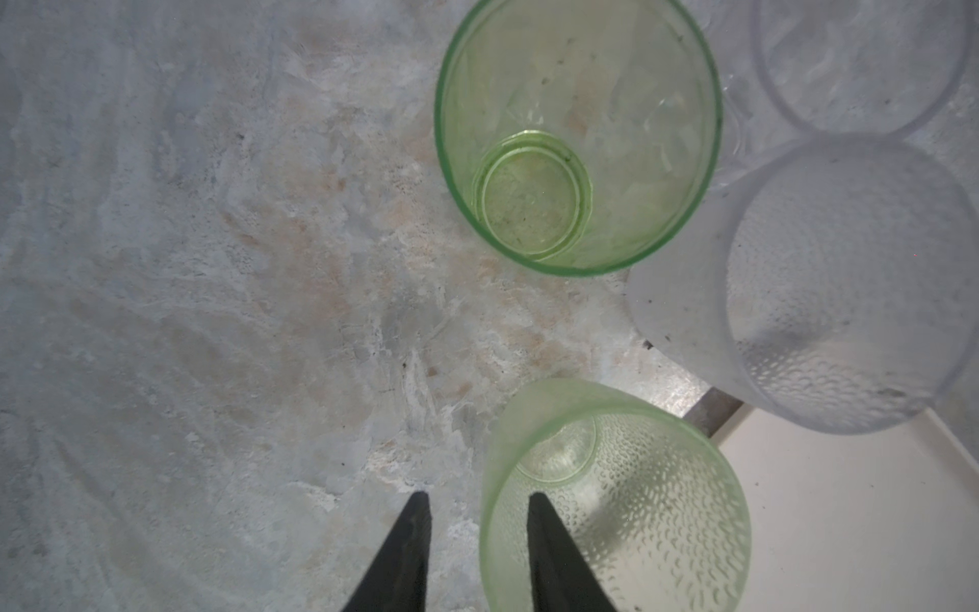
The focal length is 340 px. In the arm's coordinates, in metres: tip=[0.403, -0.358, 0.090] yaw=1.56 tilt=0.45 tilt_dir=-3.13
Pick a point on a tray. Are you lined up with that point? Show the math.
Tray: at (848, 503)
Going straight down, the gripper lands at: (479, 511)
Offset right in the picture ≈ 0.186 m
Offset up in the picture ≈ -0.040 m (measured in the arm's xy plane; from this camera angle, the point appears above the landing spot)
Picture right, in the arm's axes = (cos(yaw), sin(yaw)) = (cos(1.56), sin(1.56)) = (0.011, 1.000)
Picture up, in the arm's axes = (-sin(yaw), cos(yaw)) = (-1.000, 0.011)
Move = offset right × picture right + offset up × picture up = 0.186 × (0.011, 1.000) + (-0.040) × (-1.000, 0.011) = (0.042, 0.186) m
New position = tip + move = (0.403, -0.358) + (0.042, 0.186) = (0.445, -0.172) m
Length of the move = √(0.042² + 0.186²) = 0.191 m
Lined up (within 0.02 m)? 0.191 ≥ 0.02, so no
